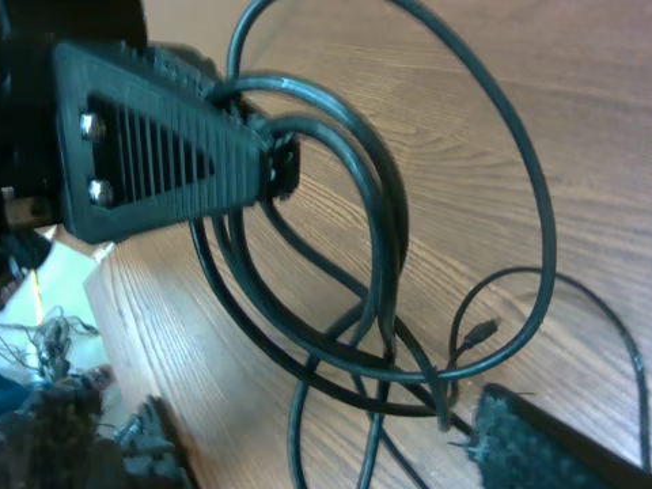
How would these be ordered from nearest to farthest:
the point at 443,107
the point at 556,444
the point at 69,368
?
1. the point at 556,444
2. the point at 443,107
3. the point at 69,368

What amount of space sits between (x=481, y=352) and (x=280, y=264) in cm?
27.5

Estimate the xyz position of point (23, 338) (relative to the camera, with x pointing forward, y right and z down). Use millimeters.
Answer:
(2786, -2025, 633)

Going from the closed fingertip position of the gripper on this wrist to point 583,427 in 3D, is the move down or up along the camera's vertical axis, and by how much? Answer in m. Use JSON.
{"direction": "down", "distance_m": 0.099}

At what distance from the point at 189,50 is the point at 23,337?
3367mm

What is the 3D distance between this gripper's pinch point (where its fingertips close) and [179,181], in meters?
0.071

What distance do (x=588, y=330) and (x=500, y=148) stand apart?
207mm

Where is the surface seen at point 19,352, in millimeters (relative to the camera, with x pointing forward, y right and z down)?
(2734, -2016, 711)

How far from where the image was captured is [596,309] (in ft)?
1.198

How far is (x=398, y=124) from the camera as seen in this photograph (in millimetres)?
577

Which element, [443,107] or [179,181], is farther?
[443,107]

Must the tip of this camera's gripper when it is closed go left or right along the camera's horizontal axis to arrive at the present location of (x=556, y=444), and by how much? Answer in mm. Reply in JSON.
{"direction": "right", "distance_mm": 44}

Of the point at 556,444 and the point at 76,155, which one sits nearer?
the point at 556,444

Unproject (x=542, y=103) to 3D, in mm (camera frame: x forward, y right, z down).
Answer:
(477, 225, -147)

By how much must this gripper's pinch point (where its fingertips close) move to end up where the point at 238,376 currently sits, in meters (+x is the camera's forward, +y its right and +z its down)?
(0.436, -0.100, 0.127)

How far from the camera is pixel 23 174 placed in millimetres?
140

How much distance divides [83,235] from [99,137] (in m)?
0.034

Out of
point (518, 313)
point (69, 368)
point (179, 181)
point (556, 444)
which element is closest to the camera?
point (556, 444)

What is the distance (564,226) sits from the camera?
40.7cm

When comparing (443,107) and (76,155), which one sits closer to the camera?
(76,155)

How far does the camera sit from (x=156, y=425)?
0.536 m

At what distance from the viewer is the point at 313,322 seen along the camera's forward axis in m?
0.507

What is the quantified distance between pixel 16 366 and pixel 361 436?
10.132 ft

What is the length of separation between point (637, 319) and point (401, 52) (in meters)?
0.460

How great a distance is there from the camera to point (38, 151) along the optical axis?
0.140 metres

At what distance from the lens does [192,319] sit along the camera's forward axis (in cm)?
62.5

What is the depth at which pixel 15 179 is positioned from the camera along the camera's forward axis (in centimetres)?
13.8
